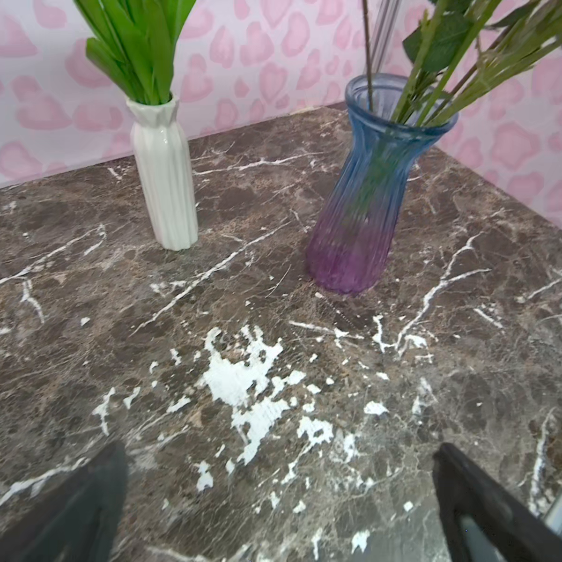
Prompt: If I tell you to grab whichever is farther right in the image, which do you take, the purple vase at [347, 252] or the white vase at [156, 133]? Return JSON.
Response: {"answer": "the purple vase"}

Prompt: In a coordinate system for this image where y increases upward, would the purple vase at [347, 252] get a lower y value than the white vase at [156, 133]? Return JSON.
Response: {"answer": "yes"}

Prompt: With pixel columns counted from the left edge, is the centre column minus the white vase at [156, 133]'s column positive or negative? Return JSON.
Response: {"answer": "positive"}

